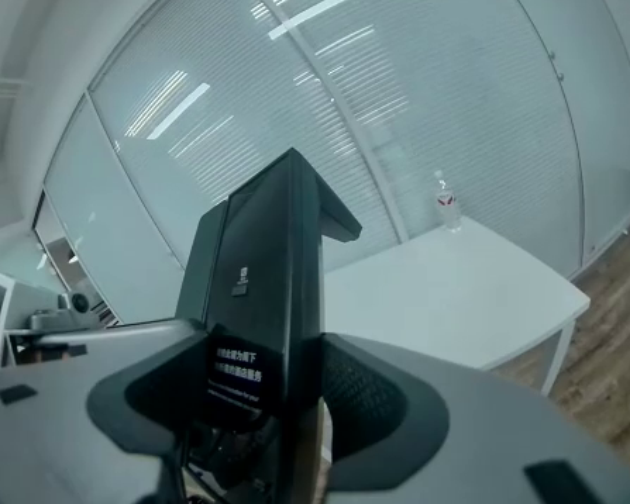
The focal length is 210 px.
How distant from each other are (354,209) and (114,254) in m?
1.578

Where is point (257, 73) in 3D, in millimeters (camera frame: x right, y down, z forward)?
(-201, -713, 662)

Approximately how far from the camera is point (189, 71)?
0.639 metres

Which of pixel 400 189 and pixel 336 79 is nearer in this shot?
pixel 336 79

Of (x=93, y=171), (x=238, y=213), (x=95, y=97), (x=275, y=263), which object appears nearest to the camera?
(x=275, y=263)

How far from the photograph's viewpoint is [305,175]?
0.378 feet

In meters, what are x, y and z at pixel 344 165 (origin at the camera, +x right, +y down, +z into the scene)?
(0.126, -0.342, 0.817)

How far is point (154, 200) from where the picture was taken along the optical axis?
0.907 meters

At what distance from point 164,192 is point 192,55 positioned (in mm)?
685

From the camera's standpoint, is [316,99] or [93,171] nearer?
[316,99]

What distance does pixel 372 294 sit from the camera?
2.381ft

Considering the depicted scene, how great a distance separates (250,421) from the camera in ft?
0.244

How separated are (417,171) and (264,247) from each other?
0.879m

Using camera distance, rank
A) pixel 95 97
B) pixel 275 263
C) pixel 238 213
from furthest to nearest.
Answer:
pixel 95 97, pixel 238 213, pixel 275 263

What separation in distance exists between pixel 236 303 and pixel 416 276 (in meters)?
0.707

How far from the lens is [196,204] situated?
2.982 feet

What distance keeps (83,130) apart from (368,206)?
5.684 feet

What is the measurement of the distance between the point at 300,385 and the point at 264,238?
69 mm

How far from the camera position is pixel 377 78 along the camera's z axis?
0.660 meters

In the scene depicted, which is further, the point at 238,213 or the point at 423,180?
the point at 423,180

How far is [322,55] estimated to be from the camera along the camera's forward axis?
2.061ft

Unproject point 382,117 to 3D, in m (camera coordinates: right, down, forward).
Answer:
(0.275, -0.500, 0.723)

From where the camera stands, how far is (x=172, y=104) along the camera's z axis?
27.61 inches
